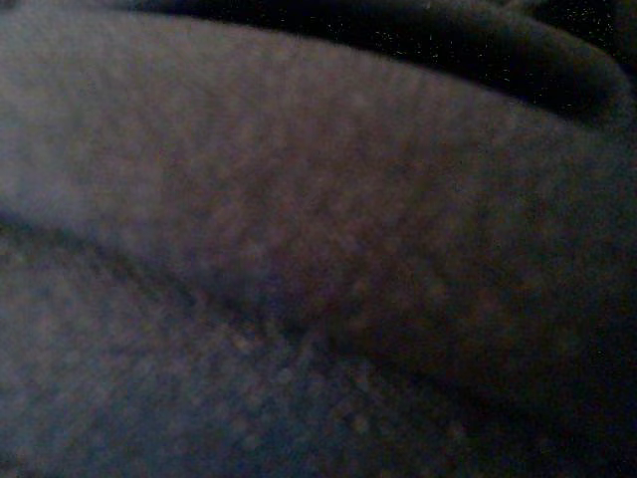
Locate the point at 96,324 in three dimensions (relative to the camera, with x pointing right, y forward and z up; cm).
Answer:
(-4.5, 8.0, -1.8)

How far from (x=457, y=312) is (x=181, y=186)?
2.55 inches

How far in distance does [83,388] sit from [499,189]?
3.69 inches

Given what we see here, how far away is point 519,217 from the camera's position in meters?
0.091

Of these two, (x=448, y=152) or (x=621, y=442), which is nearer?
(x=621, y=442)

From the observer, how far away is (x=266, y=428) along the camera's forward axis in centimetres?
7.1

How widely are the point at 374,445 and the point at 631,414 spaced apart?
1.77 inches

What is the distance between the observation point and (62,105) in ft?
0.304

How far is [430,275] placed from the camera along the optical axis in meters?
0.086

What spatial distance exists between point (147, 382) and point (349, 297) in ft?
0.136

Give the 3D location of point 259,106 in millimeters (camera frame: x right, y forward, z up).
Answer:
(-14, 96, 30)

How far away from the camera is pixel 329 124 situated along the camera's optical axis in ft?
0.305

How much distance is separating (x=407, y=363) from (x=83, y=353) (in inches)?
2.49

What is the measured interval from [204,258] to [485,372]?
0.201 feet

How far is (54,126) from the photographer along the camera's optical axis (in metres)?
0.091

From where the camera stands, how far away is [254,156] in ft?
0.295

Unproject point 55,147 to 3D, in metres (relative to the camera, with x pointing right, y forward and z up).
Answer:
(-0.059, 0.089, 0.019)

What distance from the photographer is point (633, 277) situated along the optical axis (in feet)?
0.223

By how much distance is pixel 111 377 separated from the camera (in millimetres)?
73
